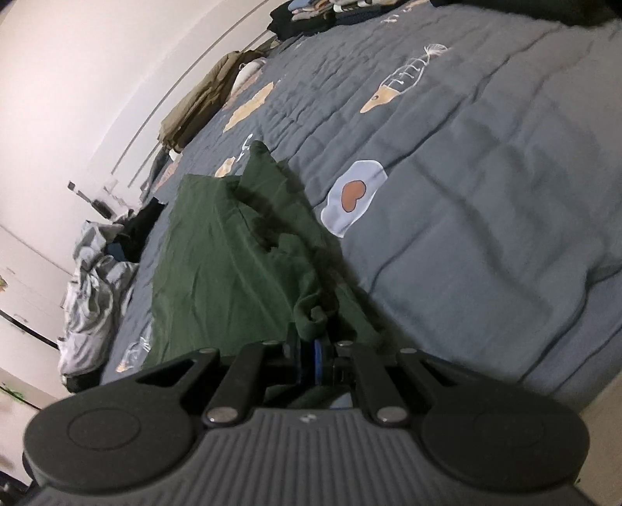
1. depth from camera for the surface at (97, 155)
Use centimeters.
147 centimeters.
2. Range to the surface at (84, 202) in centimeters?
166 centimeters.
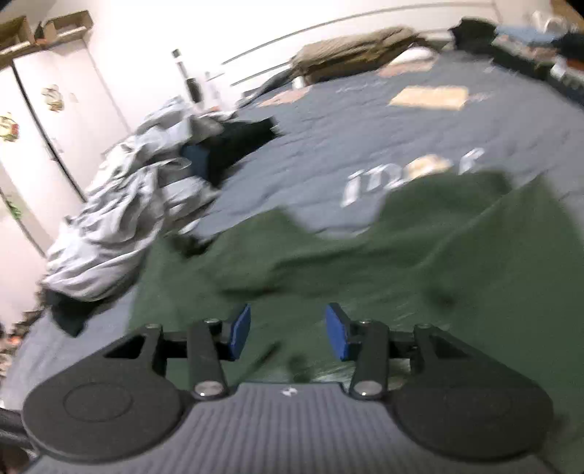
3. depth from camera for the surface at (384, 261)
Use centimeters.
21 centimeters.
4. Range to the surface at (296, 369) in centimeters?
18 centimeters.
